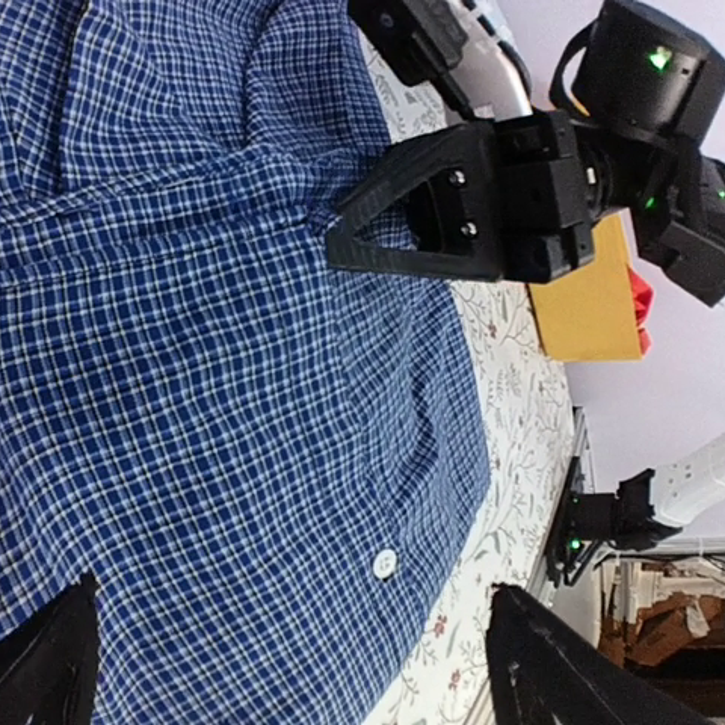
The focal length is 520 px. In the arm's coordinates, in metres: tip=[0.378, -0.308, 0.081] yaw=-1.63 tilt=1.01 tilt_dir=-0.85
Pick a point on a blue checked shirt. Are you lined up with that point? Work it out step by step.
Blue checked shirt: at (98, 358)
Spot straight below the gripper: (121, 562)
Gap right in the picture ≈ -0.011 m
Gap up in the picture ≈ 0.059 m
Picture right, in the arm's axes = (cos(yaw), sin(yaw)) = (cos(-1.63), sin(-1.63)) = (-0.059, -0.998)
Picture up, in the arm's axes = (-sin(yaw), cos(yaw)) = (0.998, -0.059)
Move = gap right × picture right + gap up × picture up = -0.011 × (-0.059, -0.998) + 0.059 × (0.998, -0.059) = (0.060, 0.007) m
Target = tip + move = (0.378, -0.308) + (0.060, 0.007) = (0.438, -0.301) m
Length of the move = √(0.060² + 0.007²) = 0.060 m
Lined up (within 0.02 m)? 0.060 ≥ 0.02, so no
